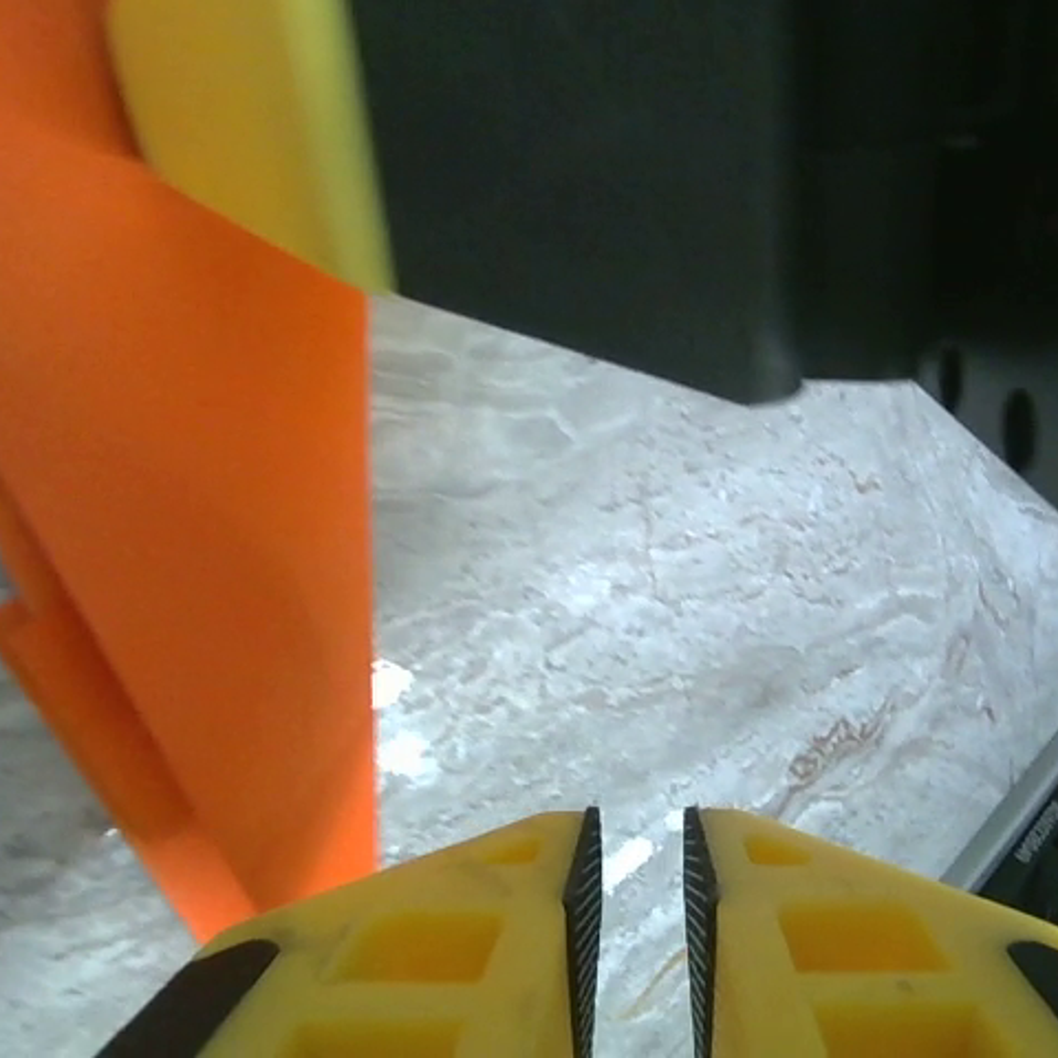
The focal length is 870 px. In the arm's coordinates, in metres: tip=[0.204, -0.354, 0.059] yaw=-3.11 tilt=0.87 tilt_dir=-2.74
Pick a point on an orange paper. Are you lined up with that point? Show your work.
Orange paper: pixel (179, 552)
Going straight down, the gripper lands at: (402, 740)
Error right in the picture ≈ -0.028 m
Error up in the picture ≈ 0.032 m
Picture right, in the arm's axes = (cos(yaw), sin(yaw)) = (cos(-3.11), sin(-3.11)) = (-1.000, -0.032)
Picture up, in the arm's axes = (-sin(yaw), cos(yaw)) = (0.032, -1.000)
Move = error right × picture right + error up × picture up = -0.028 × (-1.000, -0.032) + 0.032 × (0.032, -1.000) = (0.029, -0.031) m
Target = tip + move = (0.204, -0.354) + (0.029, -0.031) = (0.233, -0.385) m
Length of the move = √(0.029² + (-0.031)²) = 0.042 m
Lined up (within 0.02 m)? 0.042 ≥ 0.02, so no
